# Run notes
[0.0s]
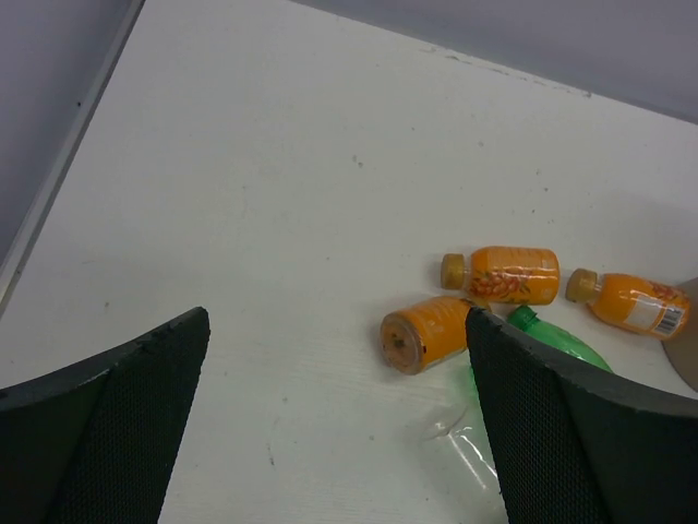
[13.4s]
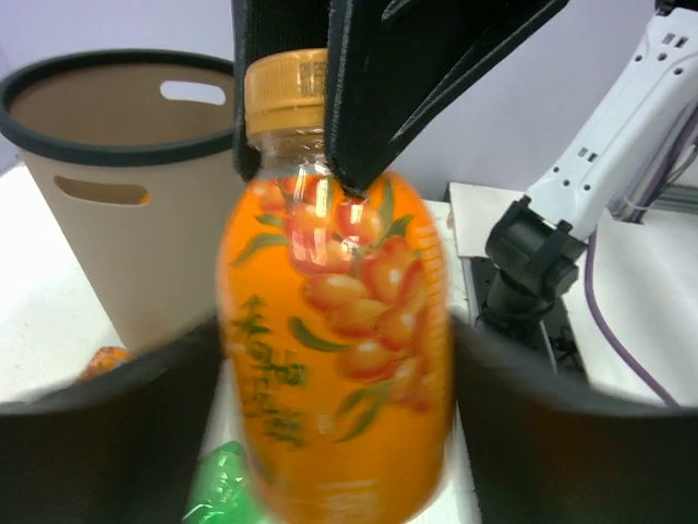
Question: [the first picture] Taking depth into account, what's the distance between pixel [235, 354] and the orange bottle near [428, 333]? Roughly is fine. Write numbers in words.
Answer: nineteen centimetres

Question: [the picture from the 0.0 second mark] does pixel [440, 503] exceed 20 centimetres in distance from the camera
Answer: yes

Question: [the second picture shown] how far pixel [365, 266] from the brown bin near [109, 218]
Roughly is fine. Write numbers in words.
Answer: twenty-six centimetres

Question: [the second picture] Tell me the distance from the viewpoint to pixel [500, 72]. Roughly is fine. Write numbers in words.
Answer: sixty-one centimetres

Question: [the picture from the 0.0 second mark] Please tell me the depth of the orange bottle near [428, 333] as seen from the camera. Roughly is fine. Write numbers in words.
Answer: thirty-nine centimetres

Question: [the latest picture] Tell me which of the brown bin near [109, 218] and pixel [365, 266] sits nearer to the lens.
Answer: pixel [365, 266]

